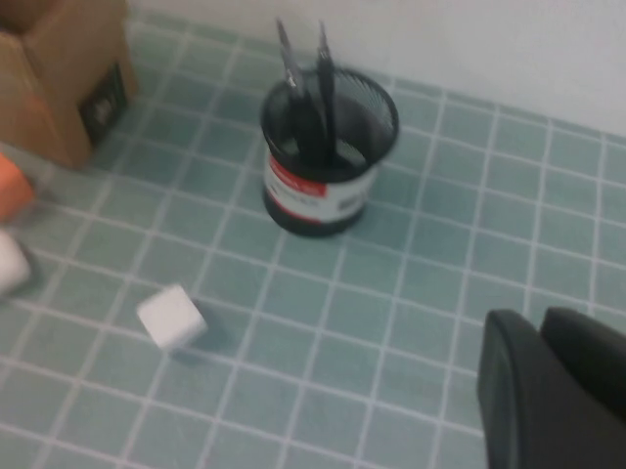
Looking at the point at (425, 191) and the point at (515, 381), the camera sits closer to the point at (515, 381).
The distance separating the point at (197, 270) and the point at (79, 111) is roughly 6.1 inches.
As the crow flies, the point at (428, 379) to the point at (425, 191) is 7.0 inches.
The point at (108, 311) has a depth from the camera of 17.1 inches.
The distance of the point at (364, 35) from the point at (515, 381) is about 21.2 inches.
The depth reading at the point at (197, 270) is 18.5 inches.
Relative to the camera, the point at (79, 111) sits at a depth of 18.5 inches.
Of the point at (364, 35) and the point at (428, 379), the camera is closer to the point at (428, 379).
